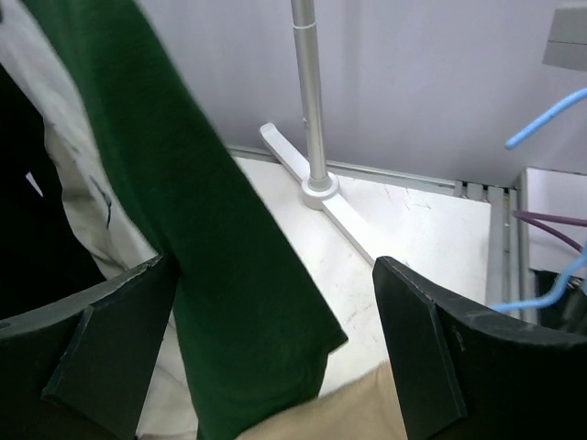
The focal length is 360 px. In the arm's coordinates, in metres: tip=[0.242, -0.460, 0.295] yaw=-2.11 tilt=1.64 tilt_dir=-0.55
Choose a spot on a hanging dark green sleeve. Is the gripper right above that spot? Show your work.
Hanging dark green sleeve: pixel (230, 276)
Spot straight below the gripper: (307, 435)
Offset right in the image ≈ -0.018 m
Offset up in the image ≈ -0.003 m
Image right, in the arm's axes = (cos(yaw), sin(yaw)) = (cos(-2.11), sin(-2.11)) = (-0.513, -0.858)
Image up, in the arm's axes = (-sin(yaw), cos(yaw)) = (0.858, -0.513)
Move = offset right · image right + offset up · image up = -0.018 · (-0.513, -0.858) + (-0.003) · (0.858, -0.513) = (0.007, 0.017) m
Target = tip + move = (0.242, -0.460) + (0.007, 0.017) = (0.249, -0.443) m
Length of the move = √(0.007² + 0.017²) = 0.018 m
Lined up (within 0.02 m)? 0.018 < 0.02, so yes
